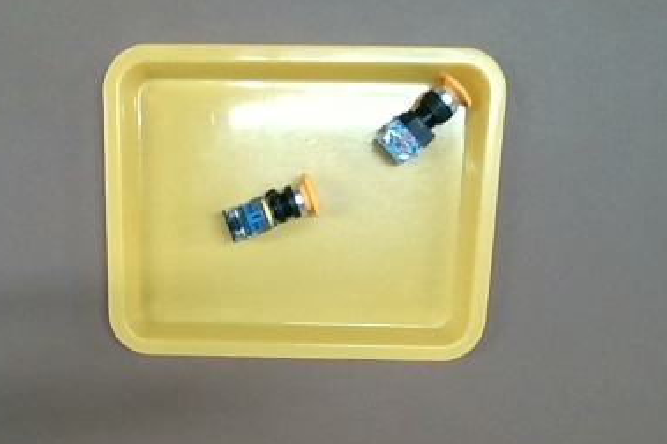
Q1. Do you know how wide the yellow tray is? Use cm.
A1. Roughly 33.0 cm

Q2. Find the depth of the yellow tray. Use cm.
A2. Roughly 61.8 cm

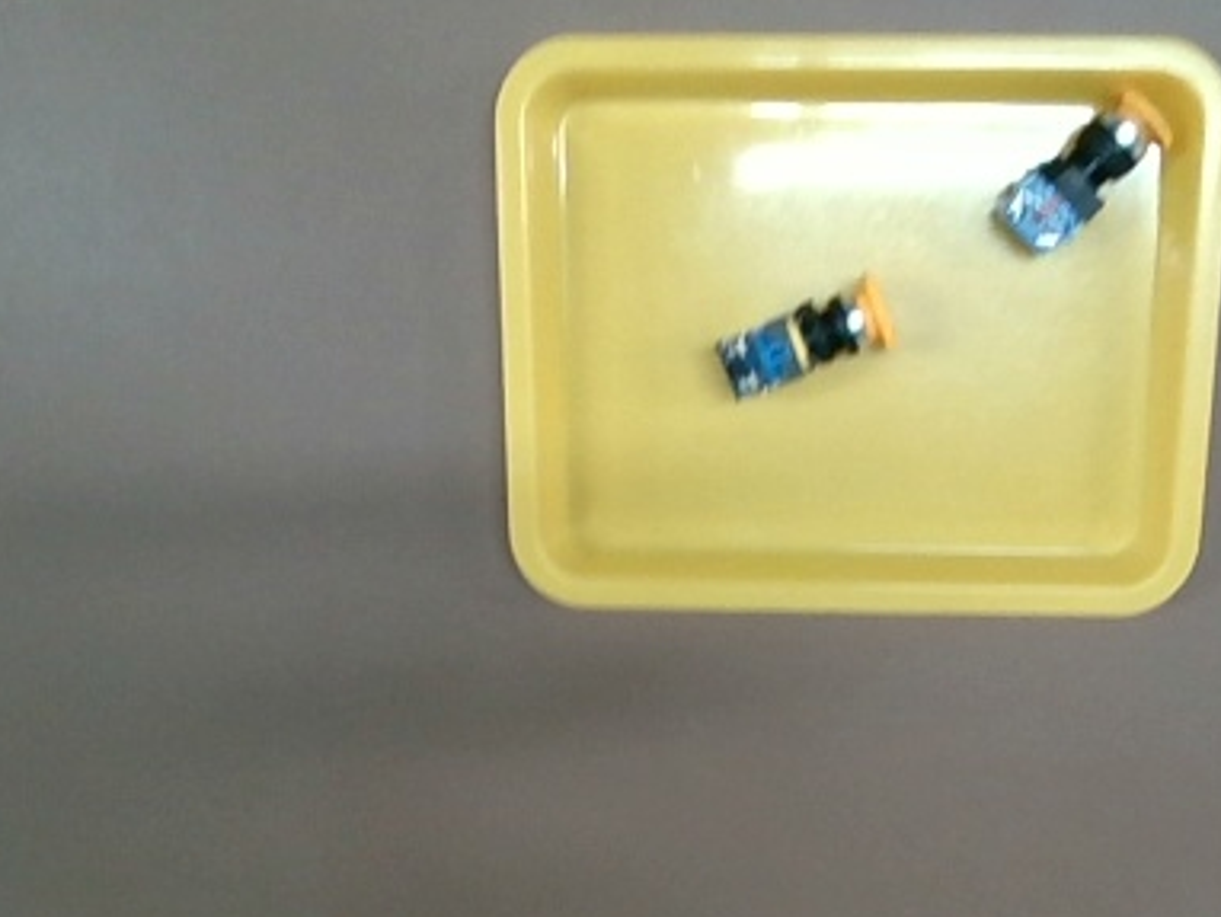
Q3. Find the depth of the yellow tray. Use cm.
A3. Roughly 59.0 cm

